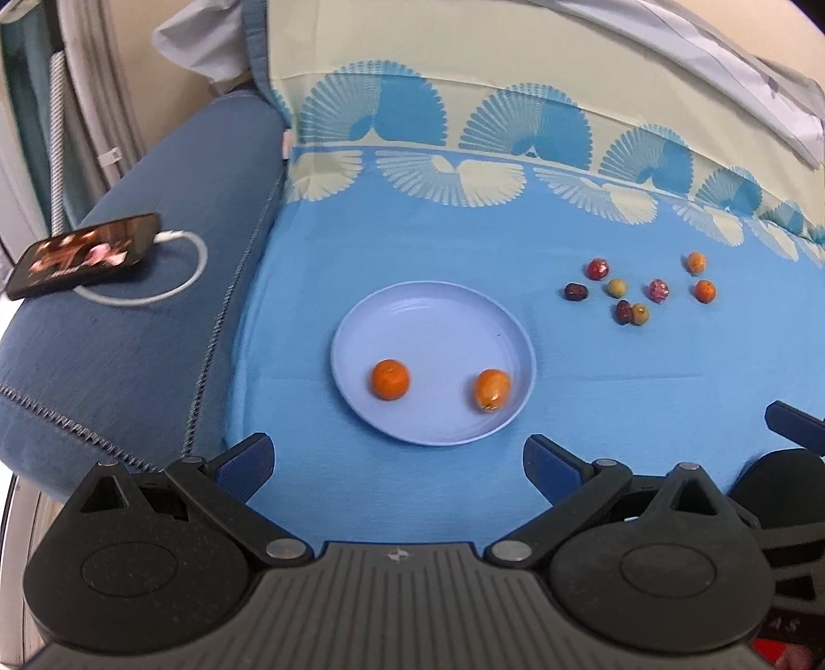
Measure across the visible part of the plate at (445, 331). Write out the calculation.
Real size: about 20.0 cm
Edge pixels: (331, 363), (535, 363)
Size in pixels = 535 - 331 = 204 px
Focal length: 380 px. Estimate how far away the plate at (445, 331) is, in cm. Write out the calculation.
Distance from the camera = focal length * real size / size in pixels = 380 * 20.0 / 204 = 37.3 cm
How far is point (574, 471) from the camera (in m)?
0.100
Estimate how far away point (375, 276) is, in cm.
47.3
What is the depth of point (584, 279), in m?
0.485
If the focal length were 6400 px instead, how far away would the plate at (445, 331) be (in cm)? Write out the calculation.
Distance from the camera = focal length * real size / size in pixels = 6400 * 20.0 / 204 = 627.5 cm
